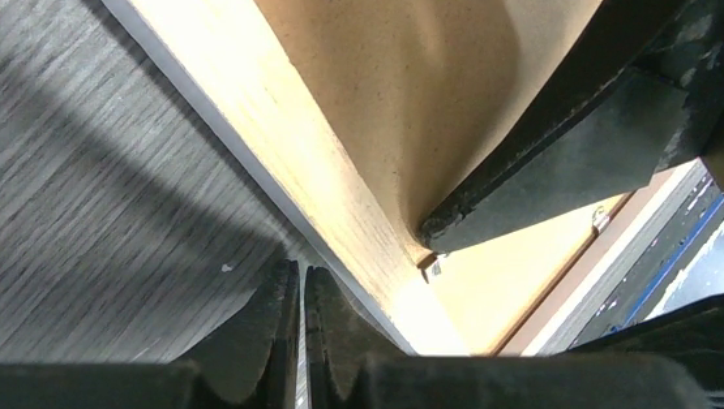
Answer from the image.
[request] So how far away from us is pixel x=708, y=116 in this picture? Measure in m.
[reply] I'd estimate 0.140 metres.
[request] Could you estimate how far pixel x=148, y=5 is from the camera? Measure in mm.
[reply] Estimated at 81 millimetres.
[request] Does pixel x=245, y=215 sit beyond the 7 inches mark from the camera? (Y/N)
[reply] N
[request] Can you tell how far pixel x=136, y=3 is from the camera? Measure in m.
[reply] I'd estimate 0.080 metres.
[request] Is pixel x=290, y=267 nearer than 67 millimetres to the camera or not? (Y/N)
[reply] N
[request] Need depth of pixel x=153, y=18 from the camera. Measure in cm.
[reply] About 8.3 centimetres.
